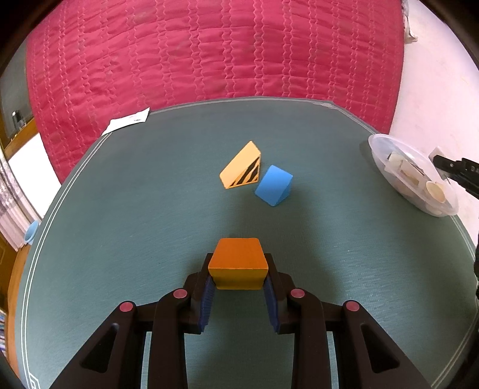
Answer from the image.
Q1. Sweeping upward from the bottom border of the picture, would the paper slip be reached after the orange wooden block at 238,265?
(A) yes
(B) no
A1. (A) yes

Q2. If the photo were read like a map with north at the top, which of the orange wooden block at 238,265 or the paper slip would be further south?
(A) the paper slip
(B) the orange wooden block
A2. (B) the orange wooden block

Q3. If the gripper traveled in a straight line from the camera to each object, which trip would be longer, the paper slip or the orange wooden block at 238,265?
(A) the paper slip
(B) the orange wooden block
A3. (A) the paper slip

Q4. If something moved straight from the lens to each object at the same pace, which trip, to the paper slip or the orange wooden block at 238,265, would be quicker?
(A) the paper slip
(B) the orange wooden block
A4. (B) the orange wooden block

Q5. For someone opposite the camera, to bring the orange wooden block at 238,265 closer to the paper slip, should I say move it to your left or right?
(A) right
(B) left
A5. (A) right

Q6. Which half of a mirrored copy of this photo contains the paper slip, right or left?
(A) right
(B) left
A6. (A) right

